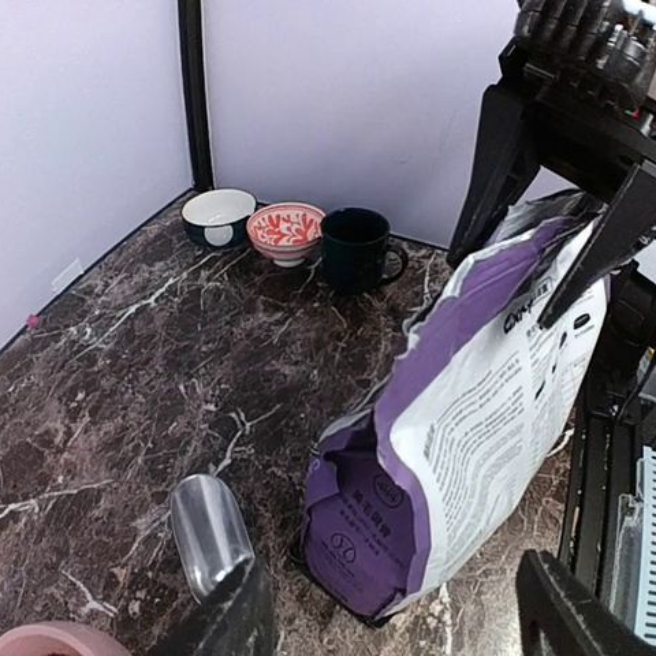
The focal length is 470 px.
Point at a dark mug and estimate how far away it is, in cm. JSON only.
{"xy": [357, 246], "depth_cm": 55.9}
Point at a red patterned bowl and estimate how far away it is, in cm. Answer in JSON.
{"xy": [295, 224], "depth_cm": 67.6}
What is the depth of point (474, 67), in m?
0.587
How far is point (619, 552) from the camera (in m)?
0.380
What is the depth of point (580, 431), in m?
0.487
